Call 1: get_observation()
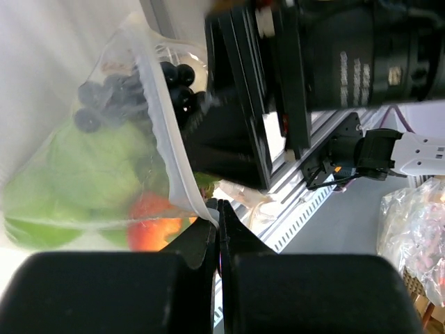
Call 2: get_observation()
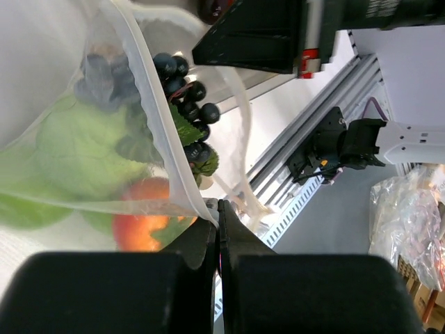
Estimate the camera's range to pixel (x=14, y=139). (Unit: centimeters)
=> Pixel (x=14, y=139) sits about 30.1 cm away.
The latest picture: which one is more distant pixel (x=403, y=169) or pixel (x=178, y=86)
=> Pixel (x=403, y=169), it's more distant.
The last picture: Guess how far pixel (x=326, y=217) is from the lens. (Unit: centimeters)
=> That's 63.9 cm.
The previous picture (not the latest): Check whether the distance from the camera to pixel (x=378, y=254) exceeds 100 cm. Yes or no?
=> No
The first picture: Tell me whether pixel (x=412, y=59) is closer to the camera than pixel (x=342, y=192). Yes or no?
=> Yes
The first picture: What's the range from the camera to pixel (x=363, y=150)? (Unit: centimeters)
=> It's 48.6 cm away.
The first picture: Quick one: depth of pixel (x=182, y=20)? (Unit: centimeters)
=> I'd say 36.0 cm.
